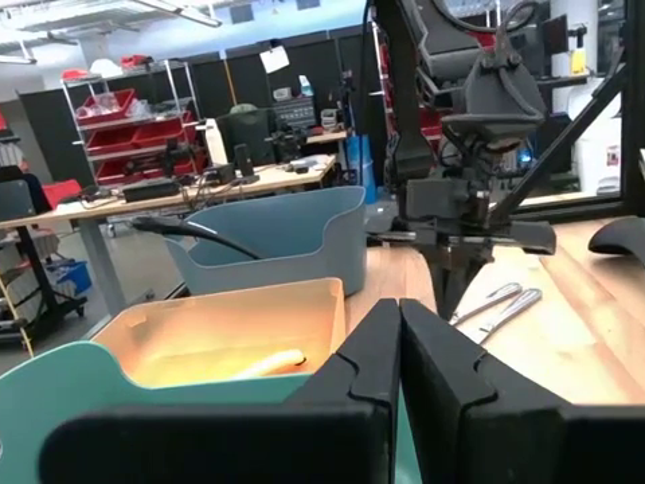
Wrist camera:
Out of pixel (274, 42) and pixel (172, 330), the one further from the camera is pixel (274, 42).
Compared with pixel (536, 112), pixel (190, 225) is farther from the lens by 272 mm.
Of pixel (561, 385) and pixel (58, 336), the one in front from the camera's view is pixel (561, 385).
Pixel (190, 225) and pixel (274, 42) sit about 4324 mm from each other.
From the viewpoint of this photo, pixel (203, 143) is 2990 mm away.
